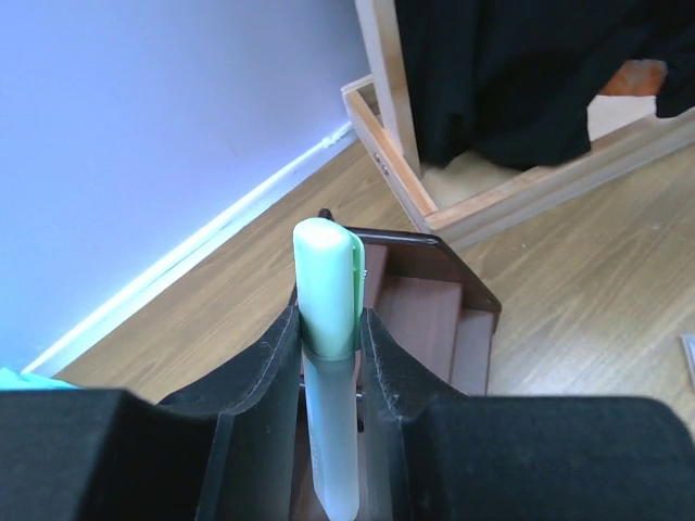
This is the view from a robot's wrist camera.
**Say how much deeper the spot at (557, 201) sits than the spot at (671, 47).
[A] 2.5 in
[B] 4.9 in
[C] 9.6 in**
B

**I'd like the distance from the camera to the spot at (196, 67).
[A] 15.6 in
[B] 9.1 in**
A

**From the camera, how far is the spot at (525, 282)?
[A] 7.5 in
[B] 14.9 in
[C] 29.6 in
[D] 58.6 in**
B

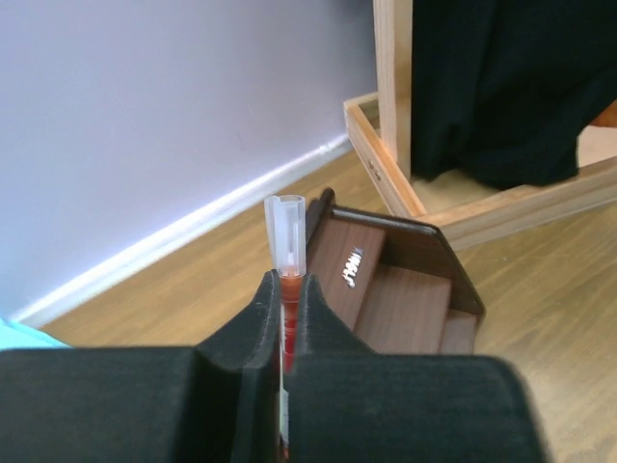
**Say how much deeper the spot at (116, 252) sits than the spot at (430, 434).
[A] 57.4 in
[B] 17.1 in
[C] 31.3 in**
B

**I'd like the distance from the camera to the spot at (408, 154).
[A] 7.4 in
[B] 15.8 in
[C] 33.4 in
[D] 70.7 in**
B

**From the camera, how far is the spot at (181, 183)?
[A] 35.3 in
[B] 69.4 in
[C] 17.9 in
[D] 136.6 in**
C

